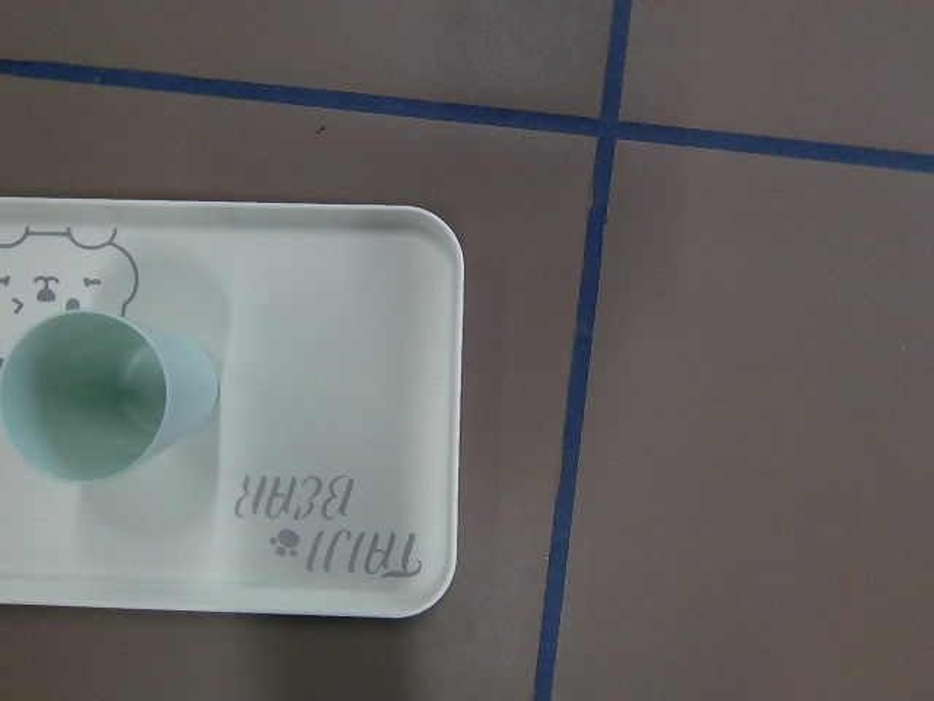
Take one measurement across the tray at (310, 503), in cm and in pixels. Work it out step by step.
Actual size ≈ 22.3 cm
Edges: (223, 610), (232, 204)
Size in pixels = √((232 - 223)² + (610 - 204)²) = 406 px
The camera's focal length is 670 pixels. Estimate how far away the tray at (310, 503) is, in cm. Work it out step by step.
Distance from the camera = focal length × actual size / size in pixels = 670 × 22.3 / 406 = 36.8 cm
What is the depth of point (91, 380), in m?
0.35
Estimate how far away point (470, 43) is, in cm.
37.6
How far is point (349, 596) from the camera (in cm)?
37.1
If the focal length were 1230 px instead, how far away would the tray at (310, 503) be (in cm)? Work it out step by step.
Distance from the camera = focal length × actual size / size in pixels = 1230 × 22.3 / 406 = 67.6 cm
